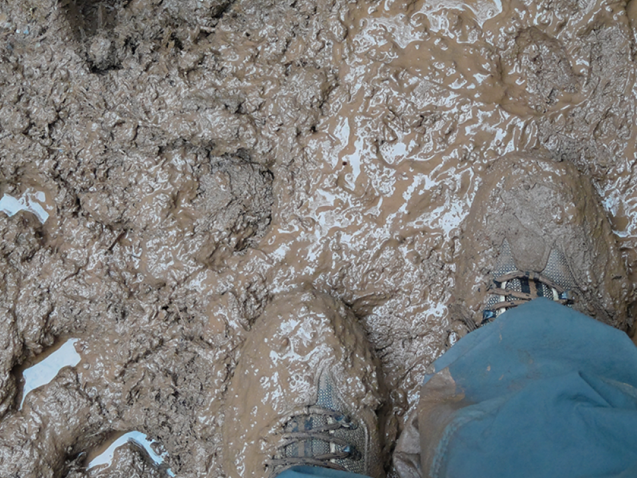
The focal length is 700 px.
Report the longest visible dimension of the water puddle at pixel (134, 440).
[A] 28.1 cm [B] 6.4 cm [C] 13.4 cm
-> [B] 6.4 cm
How much distance separates the camera from the shoe laces at pixel (525, 284)?
[A] 53.9 cm [B] 93.8 cm [C] 17.9 cm [D] 31.0 cm
-> [A] 53.9 cm
the shoe laces at pixel (525, 284) how wide
[A] 3.8 cm [B] 6.5 cm [C] 11.1 cm
-> [B] 6.5 cm
what depth is the water puddle at pixel (134, 440) at
[A] 58.7 cm [B] 104.7 cm
-> [A] 58.7 cm
Estimate the distance that separates the water puddle at pixel (134, 440) and the shoe laces at pixel (525, 284).
[A] 34.7 cm [B] 67.8 cm [C] 17.8 cm [D] 9.1 cm
-> [A] 34.7 cm
